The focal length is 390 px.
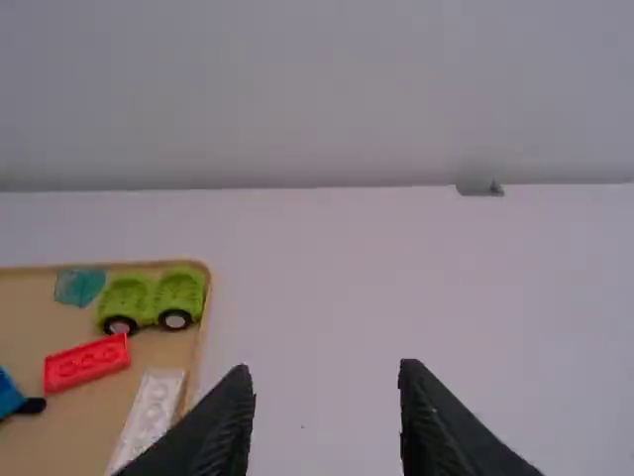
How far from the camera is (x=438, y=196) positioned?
54.6 centimetres

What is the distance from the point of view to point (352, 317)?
377mm

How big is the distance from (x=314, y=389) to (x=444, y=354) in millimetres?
120

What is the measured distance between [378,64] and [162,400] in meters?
0.438

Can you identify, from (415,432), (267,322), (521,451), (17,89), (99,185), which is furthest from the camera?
(99,185)

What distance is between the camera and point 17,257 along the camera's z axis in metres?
0.439

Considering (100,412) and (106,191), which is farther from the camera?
(106,191)

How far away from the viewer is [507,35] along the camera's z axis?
47.3 centimetres

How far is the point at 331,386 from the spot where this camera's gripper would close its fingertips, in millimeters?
242

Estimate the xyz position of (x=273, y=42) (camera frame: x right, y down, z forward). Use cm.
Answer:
(-6.2, -24.0, 46.2)

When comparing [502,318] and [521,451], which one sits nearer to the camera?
[521,451]

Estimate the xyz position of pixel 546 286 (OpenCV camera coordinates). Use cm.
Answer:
(23.7, 4.7, 41.2)

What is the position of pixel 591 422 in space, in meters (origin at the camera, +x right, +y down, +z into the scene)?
(0.208, 0.141, 0.299)

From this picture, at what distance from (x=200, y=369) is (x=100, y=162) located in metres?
0.375

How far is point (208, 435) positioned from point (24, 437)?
0.320 metres

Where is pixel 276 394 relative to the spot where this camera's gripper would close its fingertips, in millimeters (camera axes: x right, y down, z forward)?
(-40, 90, 220)

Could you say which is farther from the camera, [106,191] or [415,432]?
[106,191]

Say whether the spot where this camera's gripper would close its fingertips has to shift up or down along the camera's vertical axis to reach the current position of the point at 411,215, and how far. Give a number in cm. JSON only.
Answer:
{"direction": "up", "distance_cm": 6.9}

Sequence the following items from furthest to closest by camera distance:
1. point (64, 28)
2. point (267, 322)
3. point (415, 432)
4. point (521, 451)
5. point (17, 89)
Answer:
point (17, 89) → point (64, 28) → point (267, 322) → point (521, 451) → point (415, 432)

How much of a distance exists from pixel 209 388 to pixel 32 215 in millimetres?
376

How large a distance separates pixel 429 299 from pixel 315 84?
11.99 inches

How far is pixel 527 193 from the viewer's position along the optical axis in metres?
0.555

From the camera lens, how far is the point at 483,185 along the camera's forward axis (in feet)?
1.894

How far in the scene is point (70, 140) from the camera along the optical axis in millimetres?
524

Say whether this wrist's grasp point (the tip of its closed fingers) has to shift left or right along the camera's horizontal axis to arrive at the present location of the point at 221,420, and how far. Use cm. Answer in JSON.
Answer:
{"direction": "left", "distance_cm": 1.9}

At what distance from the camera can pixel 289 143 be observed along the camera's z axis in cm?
54.5

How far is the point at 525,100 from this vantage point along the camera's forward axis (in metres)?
0.525
